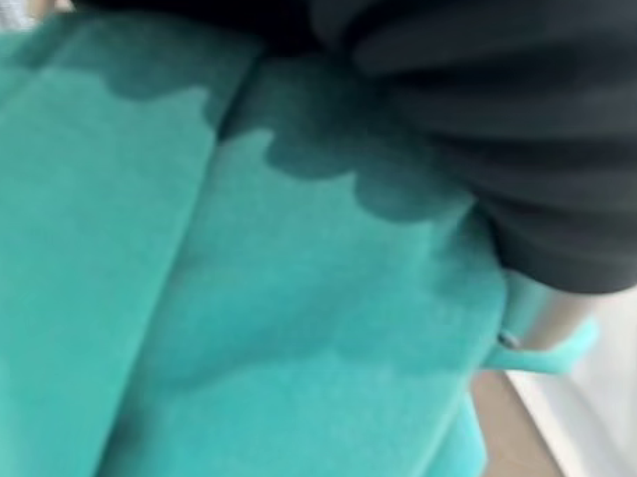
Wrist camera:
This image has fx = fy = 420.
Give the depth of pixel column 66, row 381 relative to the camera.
6.9 centimeters
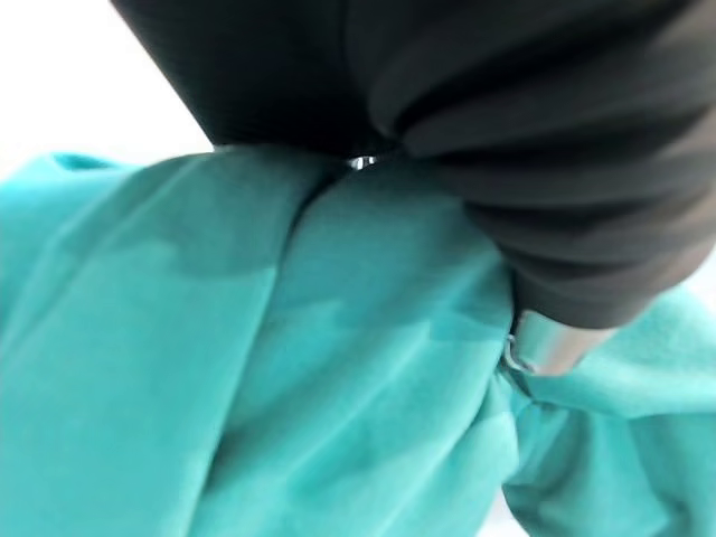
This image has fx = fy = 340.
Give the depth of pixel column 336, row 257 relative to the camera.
9.3 centimeters
